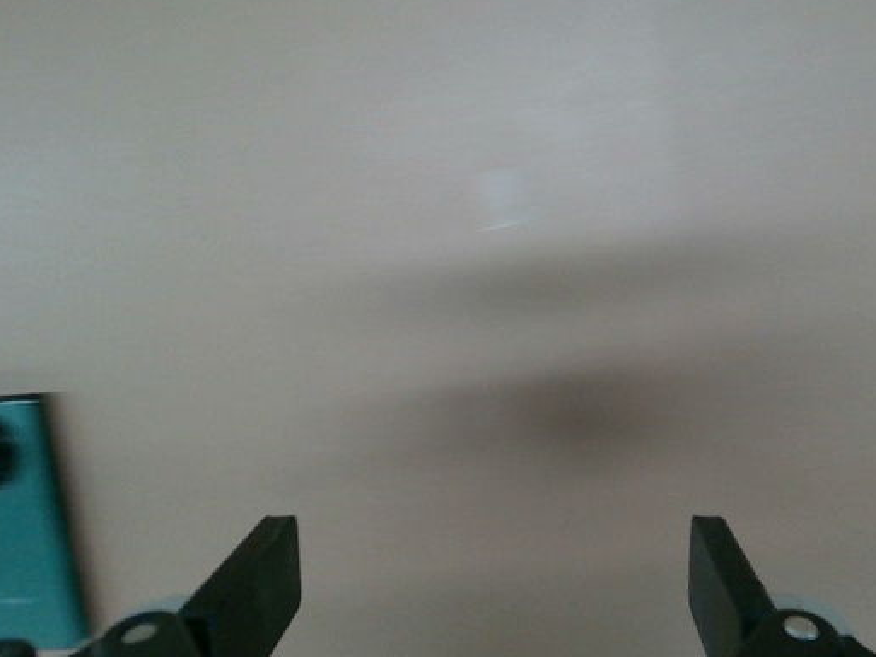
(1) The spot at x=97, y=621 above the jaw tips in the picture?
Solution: no
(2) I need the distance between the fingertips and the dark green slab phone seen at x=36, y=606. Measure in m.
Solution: 0.392
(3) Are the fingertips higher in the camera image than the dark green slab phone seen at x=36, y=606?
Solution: yes
